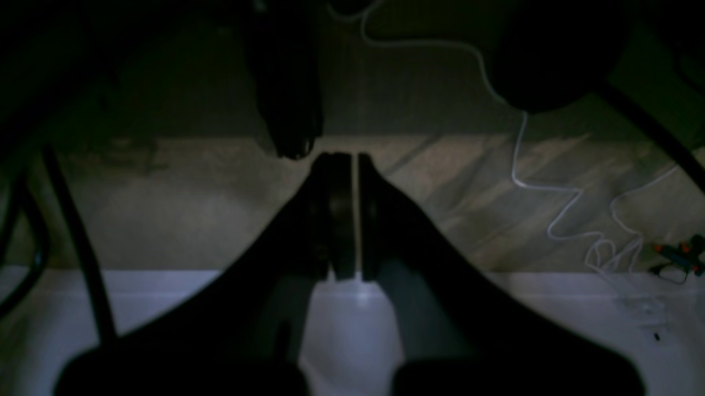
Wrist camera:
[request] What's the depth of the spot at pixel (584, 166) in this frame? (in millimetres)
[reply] Around 803 mm.
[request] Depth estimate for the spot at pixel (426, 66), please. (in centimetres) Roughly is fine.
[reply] The depth is 60 cm.
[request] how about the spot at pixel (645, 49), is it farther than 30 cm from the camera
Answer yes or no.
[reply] yes
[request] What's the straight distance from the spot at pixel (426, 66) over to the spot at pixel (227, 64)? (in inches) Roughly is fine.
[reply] Just about 15 in.
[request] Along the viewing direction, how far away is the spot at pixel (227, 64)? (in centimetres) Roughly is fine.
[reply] Maybe 58 cm.
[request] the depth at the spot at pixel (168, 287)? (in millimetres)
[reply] The depth is 1088 mm.
